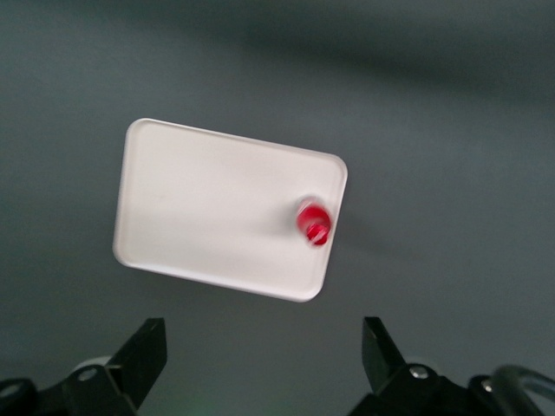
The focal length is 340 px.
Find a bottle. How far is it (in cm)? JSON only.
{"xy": [313, 217], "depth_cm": 46.2}
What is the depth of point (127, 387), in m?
0.110
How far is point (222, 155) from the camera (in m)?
0.582
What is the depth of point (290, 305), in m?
0.629
